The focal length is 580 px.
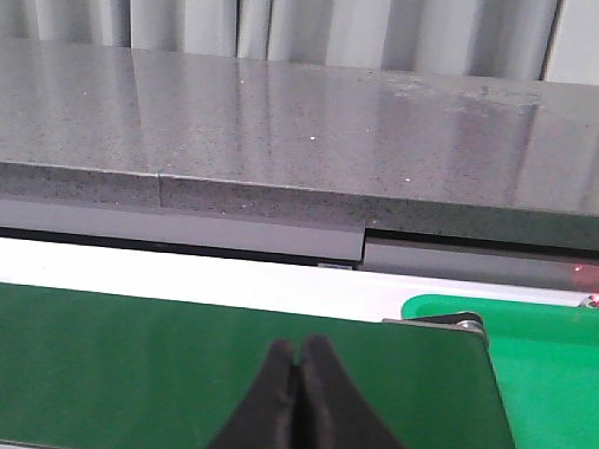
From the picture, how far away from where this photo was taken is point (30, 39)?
1.187m

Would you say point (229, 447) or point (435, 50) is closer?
point (229, 447)

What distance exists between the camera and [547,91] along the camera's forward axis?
1.063 metres

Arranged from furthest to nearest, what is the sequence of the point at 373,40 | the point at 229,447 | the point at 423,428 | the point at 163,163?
the point at 373,40, the point at 163,163, the point at 423,428, the point at 229,447

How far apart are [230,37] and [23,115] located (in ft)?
1.633

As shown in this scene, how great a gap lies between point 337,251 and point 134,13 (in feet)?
2.476

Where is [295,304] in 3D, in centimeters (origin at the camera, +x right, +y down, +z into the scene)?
(-0.4, 8.0, 58.1)

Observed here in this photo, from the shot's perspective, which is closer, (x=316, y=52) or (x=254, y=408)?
(x=254, y=408)

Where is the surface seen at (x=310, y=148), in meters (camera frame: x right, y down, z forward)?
(0.013, -0.093, 0.712)

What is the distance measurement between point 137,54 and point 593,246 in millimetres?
876

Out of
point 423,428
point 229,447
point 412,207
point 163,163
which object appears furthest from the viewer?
point 163,163

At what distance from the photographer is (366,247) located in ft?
2.081

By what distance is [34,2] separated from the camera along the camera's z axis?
1156mm

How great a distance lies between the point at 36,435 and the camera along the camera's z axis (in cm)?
33.3

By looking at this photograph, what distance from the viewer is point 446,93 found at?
99.9 cm

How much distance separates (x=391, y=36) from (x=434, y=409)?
35.17 inches

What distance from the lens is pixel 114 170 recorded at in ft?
2.019

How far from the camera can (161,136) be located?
0.718m

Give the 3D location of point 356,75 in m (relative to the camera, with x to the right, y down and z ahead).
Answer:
(0.106, -0.278, 1.086)

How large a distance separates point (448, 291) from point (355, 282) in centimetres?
9.8

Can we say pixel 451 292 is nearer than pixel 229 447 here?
No

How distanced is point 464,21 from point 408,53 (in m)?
0.118

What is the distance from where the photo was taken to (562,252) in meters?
0.622
